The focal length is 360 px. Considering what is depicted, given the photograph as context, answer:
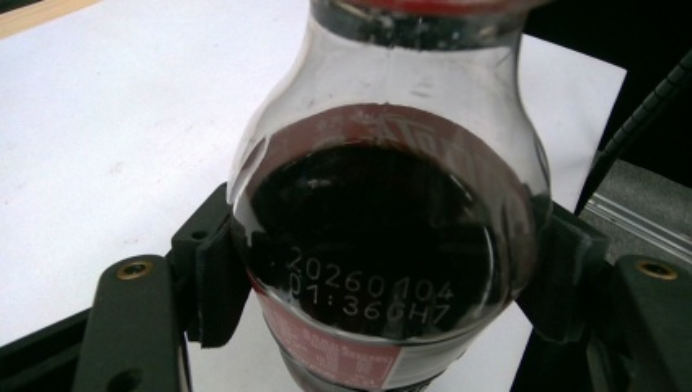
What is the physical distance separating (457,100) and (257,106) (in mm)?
258

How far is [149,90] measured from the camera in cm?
29.9

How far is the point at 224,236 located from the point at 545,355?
185mm

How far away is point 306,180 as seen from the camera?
66 millimetres

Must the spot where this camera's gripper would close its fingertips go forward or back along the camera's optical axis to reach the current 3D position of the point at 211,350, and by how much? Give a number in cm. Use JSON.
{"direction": "forward", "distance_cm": 7.0}

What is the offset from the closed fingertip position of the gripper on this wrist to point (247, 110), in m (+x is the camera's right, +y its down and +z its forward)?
(-0.092, -0.073, 0.181)

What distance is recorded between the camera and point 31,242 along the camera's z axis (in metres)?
0.210

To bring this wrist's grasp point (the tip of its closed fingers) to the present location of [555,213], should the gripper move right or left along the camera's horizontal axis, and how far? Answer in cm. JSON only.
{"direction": "right", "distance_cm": 4.1}

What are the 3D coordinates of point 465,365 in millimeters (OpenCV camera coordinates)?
(62, 87, 183)

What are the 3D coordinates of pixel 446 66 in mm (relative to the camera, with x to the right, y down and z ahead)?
(17, -22, 61)

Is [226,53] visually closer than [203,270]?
No

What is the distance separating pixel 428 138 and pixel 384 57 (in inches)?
0.62

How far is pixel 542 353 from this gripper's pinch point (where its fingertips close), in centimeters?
14.4

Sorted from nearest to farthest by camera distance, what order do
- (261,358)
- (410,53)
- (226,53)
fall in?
1. (410,53)
2. (261,358)
3. (226,53)

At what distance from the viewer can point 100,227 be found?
219 millimetres

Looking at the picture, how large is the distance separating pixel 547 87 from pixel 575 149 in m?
0.082

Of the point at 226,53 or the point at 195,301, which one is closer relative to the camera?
the point at 195,301

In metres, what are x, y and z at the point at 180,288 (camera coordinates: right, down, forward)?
(-0.034, 0.019, 0.073)

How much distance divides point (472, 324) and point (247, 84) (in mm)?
294

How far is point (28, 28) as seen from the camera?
0.343m

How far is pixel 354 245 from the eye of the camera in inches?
2.55

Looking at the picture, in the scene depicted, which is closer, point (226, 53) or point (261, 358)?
point (261, 358)

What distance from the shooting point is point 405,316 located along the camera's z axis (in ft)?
0.222

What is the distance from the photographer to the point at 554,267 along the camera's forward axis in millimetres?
82

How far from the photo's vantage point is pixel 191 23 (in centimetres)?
36.7

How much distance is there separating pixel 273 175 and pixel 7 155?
0.944ft

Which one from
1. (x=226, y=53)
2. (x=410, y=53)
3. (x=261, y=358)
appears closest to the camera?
(x=410, y=53)
